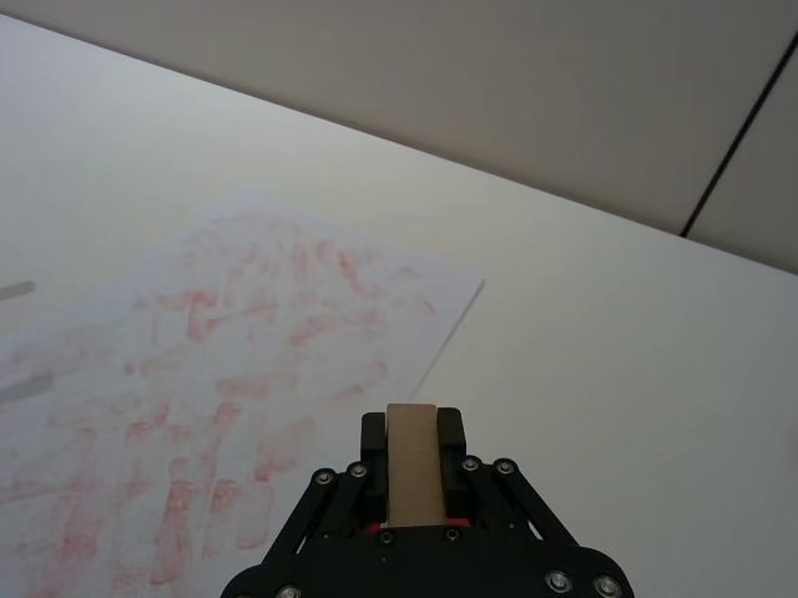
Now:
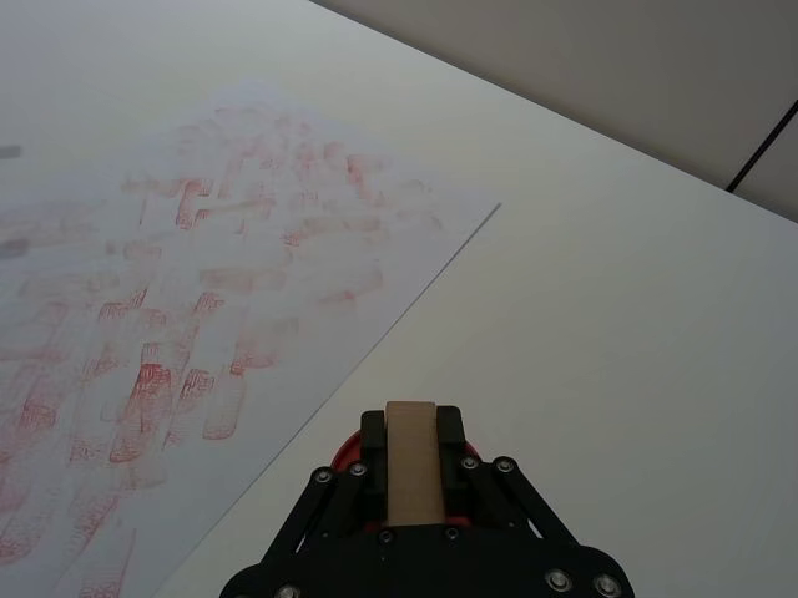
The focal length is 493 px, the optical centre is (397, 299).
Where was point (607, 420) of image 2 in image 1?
[612, 481]
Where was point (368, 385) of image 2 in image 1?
hidden
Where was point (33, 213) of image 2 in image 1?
[53, 343]
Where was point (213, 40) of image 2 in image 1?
[202, 154]
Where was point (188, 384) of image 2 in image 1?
[217, 495]
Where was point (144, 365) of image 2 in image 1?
[173, 482]
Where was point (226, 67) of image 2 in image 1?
[217, 179]
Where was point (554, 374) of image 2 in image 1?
[556, 441]
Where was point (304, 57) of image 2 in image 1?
[287, 160]
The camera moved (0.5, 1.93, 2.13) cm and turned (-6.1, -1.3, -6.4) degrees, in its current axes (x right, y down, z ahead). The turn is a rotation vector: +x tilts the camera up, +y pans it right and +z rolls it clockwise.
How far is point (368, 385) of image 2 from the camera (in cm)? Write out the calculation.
Match in image 1: hidden, so can't triangulate
Depth ≈ 22.1 cm
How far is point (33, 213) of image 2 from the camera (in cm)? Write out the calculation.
Match in image 1: (53, 343)
Lens distortion: small
Without the rotation = (53, 343) rotated by (6.1, 1.3, 6.4) degrees = (69, 253)
Disparity in y = 253 − 213 = 40 px
Pixels from centre = 253 − 299 = -46 px
Depth = (focal length × move down − pixels from centre × move ahead) / disparity = (493 × 1.93 − (-46) × 2.13) / 40 = (951.49 − (-97.98)) / 40 = 1049.47 / 40 = 26.2 cm
